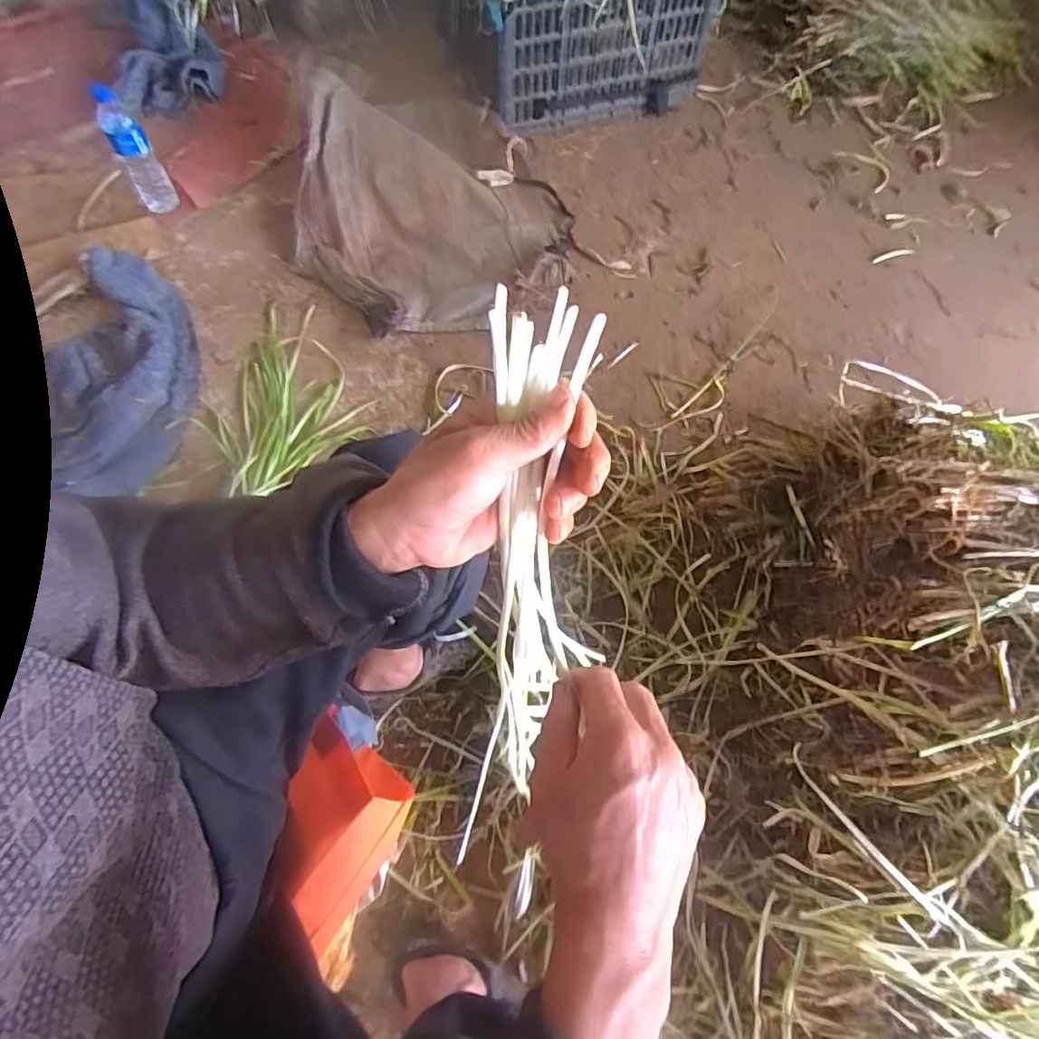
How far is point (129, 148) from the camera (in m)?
1.015
